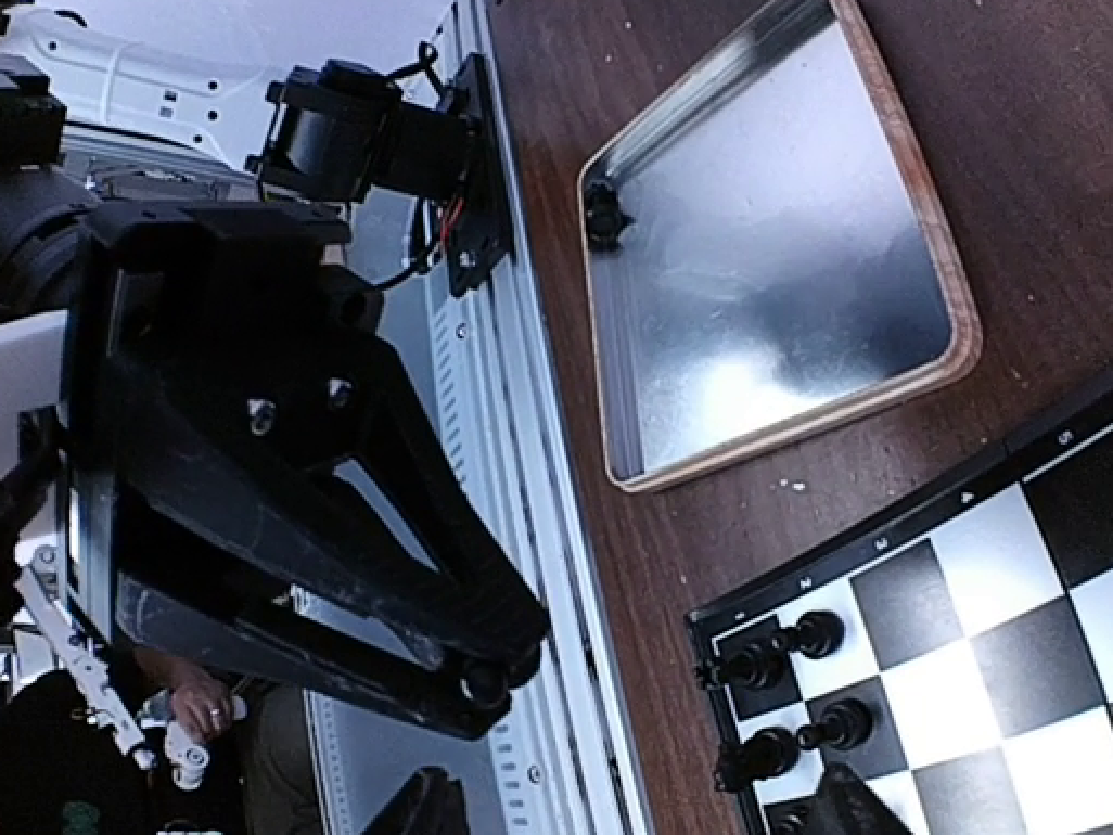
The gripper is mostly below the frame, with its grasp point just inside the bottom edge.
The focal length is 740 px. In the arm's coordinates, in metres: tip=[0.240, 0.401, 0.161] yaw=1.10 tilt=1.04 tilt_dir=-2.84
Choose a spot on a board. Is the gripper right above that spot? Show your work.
Board: pixel (1070, 651)
Spot straight below the gripper: (1002, 683)
Error right in the image ≈ 0.020 m
Error up in the image ≈ 0.008 m
Image right, in the arm's axes = (cos(yaw), sin(yaw)) = (cos(1.10), sin(1.10)) = (0.454, 0.891)
Image up, in the arm's axes = (-sin(yaw), cos(yaw)) = (-0.891, 0.454)
Move = error right · image right + error up · image up = 0.020 · (0.454, 0.891) + 0.008 · (-0.891, 0.454) = (0.002, 0.021) m
New position = tip + move = (0.240, 0.401) + (0.002, 0.021) = (0.242, 0.422) m
Distance to move = √(0.002² + 0.021²) = 0.021 m
Lined up (within 0.02 m)? 0.021 ≥ 0.02, so no
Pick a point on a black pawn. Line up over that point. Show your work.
Black pawn: pixel (842, 727)
Spot straight below the gripper: (1002, 683)
Error right in the image ≈ -0.050 m
Error up in the image ≈ -0.013 m
Image right, in the arm's axes = (cos(yaw), sin(yaw)) = (cos(1.10), sin(1.10)) = (0.454, 0.891)
Image up, in the arm's axes = (-sin(yaw), cos(yaw)) = (-0.891, 0.454)
Move = error right · image right + error up · image up = -0.050 · (0.454, 0.891) + (-0.013) · (-0.891, 0.454) = (-0.011, -0.050) m
New position = tip + move = (0.240, 0.401) + (-0.011, -0.050) = (0.229, 0.351) m
Distance to move = √((-0.011)² + (-0.050)²) = 0.051 m
Already lined up (within 0.02 m)? 0.051 ≥ 0.02, so no
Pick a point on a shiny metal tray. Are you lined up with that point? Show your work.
Shiny metal tray: pixel (779, 293)
Spot straight below the gripper: (1002, 683)
Error right in the image ≈ -0.077 m
Error up in the image ≈ 0.138 m
Image right, in the arm's axes = (cos(yaw), sin(yaw)) = (cos(1.10), sin(1.10)) = (0.454, 0.891)
Image up, in the arm's axes = (-sin(yaw), cos(yaw)) = (-0.891, 0.454)
Move = error right · image right + error up · image up = -0.077 · (0.454, 0.891) + 0.138 · (-0.891, 0.454) = (-0.158, -0.006) m
New position = tip + move = (0.240, 0.401) + (-0.158, -0.006) = (0.082, 0.395) m
Distance to move = √((-0.158)² + (-0.006)²) = 0.158 m
Lined up (within 0.02 m)? 0.158 ≥ 0.02, so no
